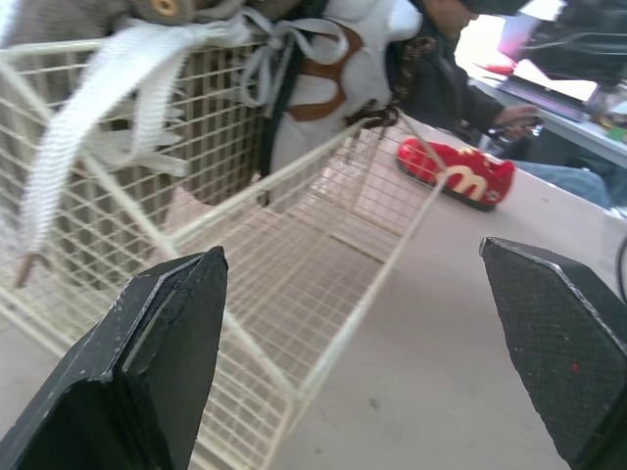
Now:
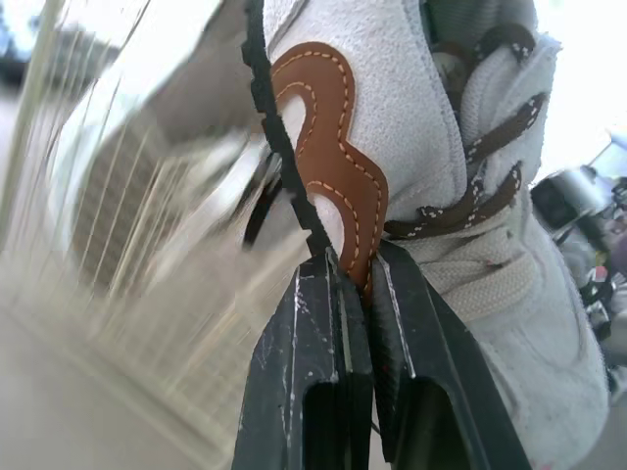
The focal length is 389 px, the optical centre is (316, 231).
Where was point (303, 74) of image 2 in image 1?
moved
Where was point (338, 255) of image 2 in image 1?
moved
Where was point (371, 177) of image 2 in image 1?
moved
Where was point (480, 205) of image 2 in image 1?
moved
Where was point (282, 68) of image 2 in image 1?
moved
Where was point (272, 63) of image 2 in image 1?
moved
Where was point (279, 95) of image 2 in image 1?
moved
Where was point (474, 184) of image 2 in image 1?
moved
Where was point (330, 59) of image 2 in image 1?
moved
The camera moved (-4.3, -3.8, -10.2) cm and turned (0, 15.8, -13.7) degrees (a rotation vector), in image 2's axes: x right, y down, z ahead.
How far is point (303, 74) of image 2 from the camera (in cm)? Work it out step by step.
Match in image 1: it moved, so can't triangulate
Depth by eye ≈ 8.2 cm
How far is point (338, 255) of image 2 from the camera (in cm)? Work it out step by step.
Match in image 1: it moved, so can't triangulate
Depth by eye ≈ 7.8 cm
